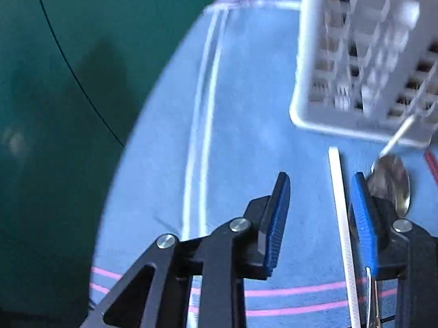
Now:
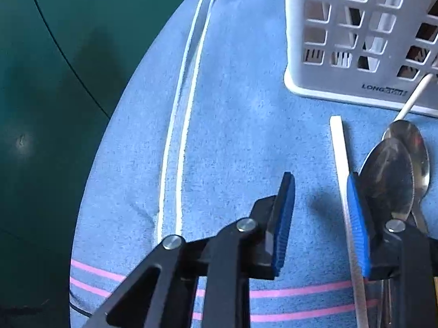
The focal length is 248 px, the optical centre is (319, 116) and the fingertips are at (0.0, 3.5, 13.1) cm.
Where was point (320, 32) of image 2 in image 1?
[325, 81]
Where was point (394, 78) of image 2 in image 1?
[384, 117]
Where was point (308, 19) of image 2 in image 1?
[316, 69]
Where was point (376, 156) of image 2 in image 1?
[367, 184]
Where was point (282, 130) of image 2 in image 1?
[289, 158]
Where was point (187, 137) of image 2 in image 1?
[207, 160]
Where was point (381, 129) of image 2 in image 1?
[371, 160]
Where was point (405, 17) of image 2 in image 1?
[395, 72]
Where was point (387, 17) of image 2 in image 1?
[380, 72]
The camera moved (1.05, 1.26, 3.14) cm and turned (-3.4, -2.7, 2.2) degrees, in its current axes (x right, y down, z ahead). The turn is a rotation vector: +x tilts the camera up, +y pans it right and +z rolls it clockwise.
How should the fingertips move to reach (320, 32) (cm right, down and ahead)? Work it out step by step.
Same point in image 1: (325, 81)
Lens distortion: too large to triangulate
Estimated depth ≈ 13.6 cm
Right of the camera ≈ 0.1 cm
Down from the camera ≈ -4.8 cm
Offset = (right, down, depth) − fingertips = (0.1, -4.8, 13.6) − (0.0, 3.5, 13.1) = (0.1, -8.3, 0.5) cm
Between the fingers? no
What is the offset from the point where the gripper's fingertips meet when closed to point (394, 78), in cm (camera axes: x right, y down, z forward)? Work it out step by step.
Same point in image 1: (384, 117)
Lens distortion: too large to triangulate
Estimated depth ≈ 15.9 cm
Right of the camera ≈ 5.0 cm
Down from the camera ≈ -2.5 cm
Offset = (right, down, depth) − fingertips = (5.0, -2.5, 15.9) − (0.0, 3.5, 13.1) = (5.0, -6.0, 2.8) cm
Between the fingers? no
